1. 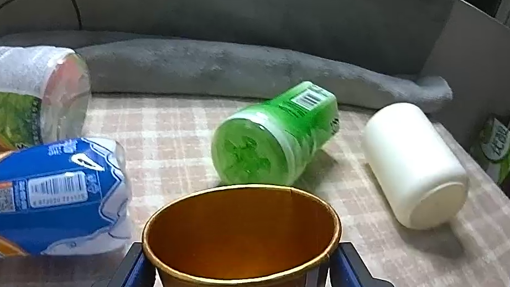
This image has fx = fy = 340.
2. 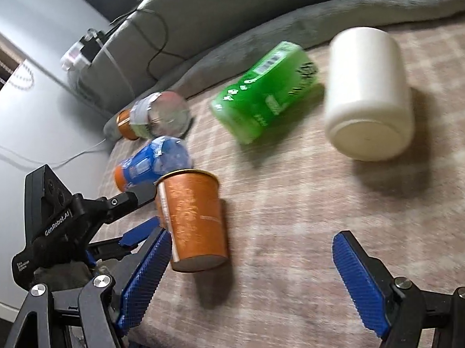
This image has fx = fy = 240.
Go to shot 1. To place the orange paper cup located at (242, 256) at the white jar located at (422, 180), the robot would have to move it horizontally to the right in the image.
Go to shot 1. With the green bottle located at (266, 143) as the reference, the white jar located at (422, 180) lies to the right in the picture.
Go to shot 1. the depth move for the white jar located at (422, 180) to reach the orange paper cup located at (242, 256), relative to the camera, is closer
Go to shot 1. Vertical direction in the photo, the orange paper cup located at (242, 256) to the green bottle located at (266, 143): up.
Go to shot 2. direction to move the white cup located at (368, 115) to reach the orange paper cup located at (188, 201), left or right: left
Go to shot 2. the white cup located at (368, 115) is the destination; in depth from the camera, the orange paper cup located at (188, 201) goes closer
